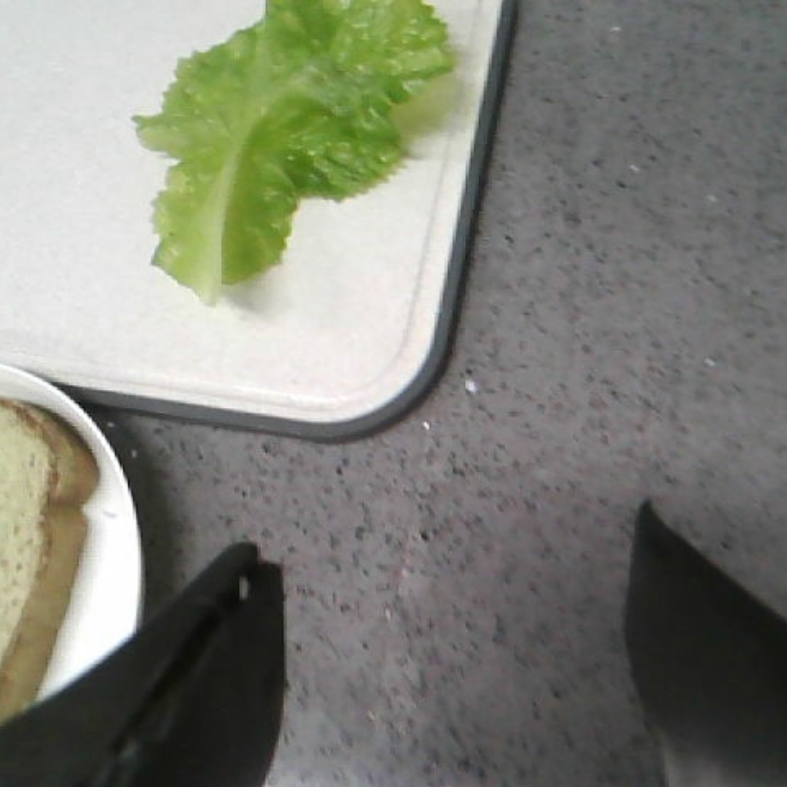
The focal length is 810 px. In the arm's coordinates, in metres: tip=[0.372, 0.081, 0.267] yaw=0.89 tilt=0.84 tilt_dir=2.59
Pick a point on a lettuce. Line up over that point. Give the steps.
Lettuce: pixel (272, 118)
Going straight down, the gripper lands at: (523, 699)
Gap right in the image ≈ -0.083 m
Gap up in the image ≈ 0.212 m
Image right, in the arm's axes = (cos(yaw), sin(yaw)) = (cos(0.89), sin(0.89)) = (0.629, 0.777)
Image up, in the arm's axes = (-sin(yaw), cos(yaw)) = (-0.777, 0.629)
Move = gap right * image right + gap up * image up = -0.083 * (0.629, 0.777) + 0.212 * (-0.777, 0.629) = (-0.217, 0.069) m
Target = tip + move = (0.372, 0.081) + (-0.217, 0.069) = (0.155, 0.150) m
Length of the move = sqrt((-0.217)^2 + 0.069^2) = 0.228 m
Lined up before the move (within 0.02 m)? 0.228 >= 0.02, so no
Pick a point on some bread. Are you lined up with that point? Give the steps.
Bread: pixel (4, 474)
Going straight down, the gripper lands at: (523, 699)
Gap right in the image ≈ -0.166 m
Gap up in the image ≈ 0.071 m
Image right, in the arm's axes = (cos(yaw), sin(yaw)) = (cos(0.89), sin(0.89)) = (0.629, 0.777)
Image up, in the arm's axes = (-sin(yaw), cos(yaw)) = (-0.777, 0.629)
Move = gap right * image right + gap up * image up = -0.166 * (0.629, 0.777) + 0.071 * (-0.777, 0.629) = (-0.160, -0.084) m
Target = tip + move = (0.372, 0.081) + (-0.160, -0.084) = (0.212, -0.003) m
Length of the move = sqrt((-0.160)^2 + (-0.084)^2) = 0.181 m
Lined up (within 0.02 m)? 0.181 >= 0.02, so no
